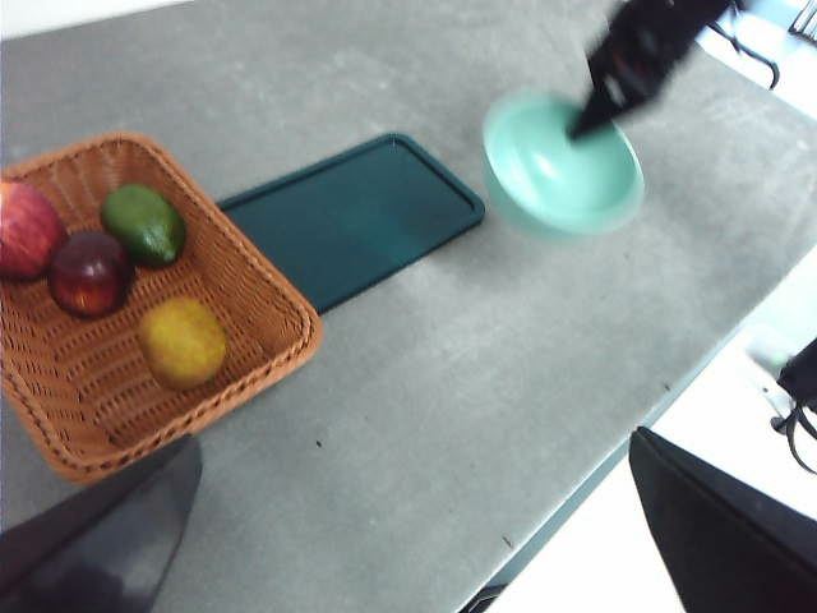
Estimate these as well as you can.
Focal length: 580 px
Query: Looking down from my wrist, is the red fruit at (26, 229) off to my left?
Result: yes
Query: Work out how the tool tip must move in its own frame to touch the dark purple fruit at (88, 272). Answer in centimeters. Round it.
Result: 25 centimeters to the left, 6 centimeters down, 31 centimeters forward
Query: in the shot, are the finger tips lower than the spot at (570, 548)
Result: no
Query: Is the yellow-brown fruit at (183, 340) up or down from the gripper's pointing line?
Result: down
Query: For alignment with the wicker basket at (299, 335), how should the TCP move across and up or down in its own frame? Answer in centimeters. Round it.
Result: 9 centimeters to the left, 10 centimeters down
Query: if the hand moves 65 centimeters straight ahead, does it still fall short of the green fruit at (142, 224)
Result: no
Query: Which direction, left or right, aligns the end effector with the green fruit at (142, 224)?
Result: left
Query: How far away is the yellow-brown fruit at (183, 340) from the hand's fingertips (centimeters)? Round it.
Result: 34 centimeters
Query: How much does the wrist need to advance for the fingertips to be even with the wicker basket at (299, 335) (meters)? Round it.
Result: 0.30 meters
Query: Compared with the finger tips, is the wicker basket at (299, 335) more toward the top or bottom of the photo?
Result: top
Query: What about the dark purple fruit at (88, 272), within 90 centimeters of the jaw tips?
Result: yes
